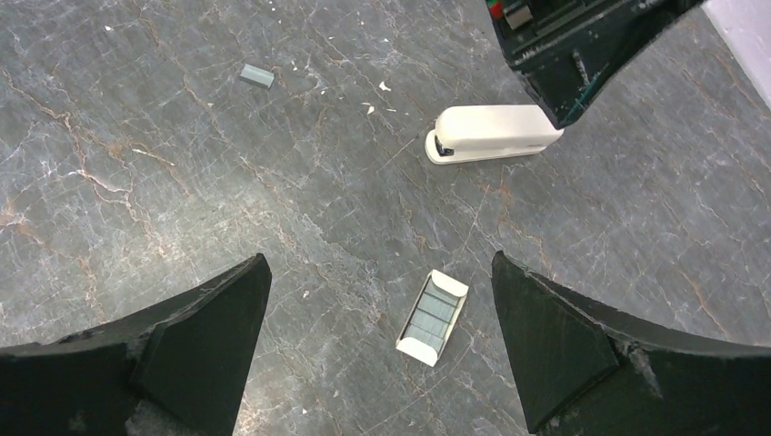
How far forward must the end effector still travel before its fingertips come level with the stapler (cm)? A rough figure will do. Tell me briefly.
Still 15 cm.
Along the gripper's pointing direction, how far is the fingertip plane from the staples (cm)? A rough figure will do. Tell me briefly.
Around 21 cm to go.
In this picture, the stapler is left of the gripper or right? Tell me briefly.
Pretty sure it's right.
